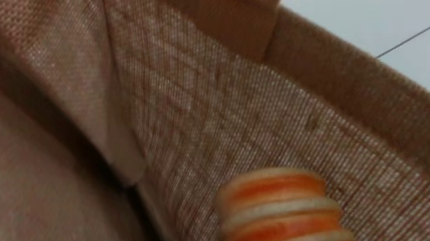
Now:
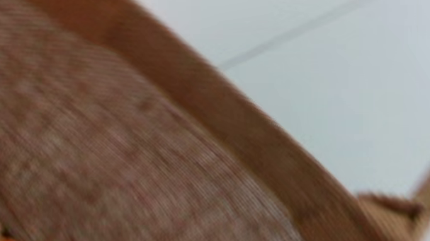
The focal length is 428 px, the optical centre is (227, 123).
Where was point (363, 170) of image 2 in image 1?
out of view
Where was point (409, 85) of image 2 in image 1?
out of view
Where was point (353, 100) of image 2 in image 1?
out of view
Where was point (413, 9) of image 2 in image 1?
out of view
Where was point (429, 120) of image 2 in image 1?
out of view
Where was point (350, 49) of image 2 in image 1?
out of view
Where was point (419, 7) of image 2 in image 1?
out of view
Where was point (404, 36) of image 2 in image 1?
out of view
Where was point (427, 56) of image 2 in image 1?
out of view
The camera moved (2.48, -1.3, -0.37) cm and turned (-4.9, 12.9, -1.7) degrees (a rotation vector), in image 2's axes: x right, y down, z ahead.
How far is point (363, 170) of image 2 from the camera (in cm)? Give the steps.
Match in image 1: out of view, so can't triangulate
Estimated depth ≈ 39.8 cm
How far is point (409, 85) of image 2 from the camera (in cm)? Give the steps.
Match in image 1: out of view, so can't triangulate
Estimated depth ≈ 43.0 cm
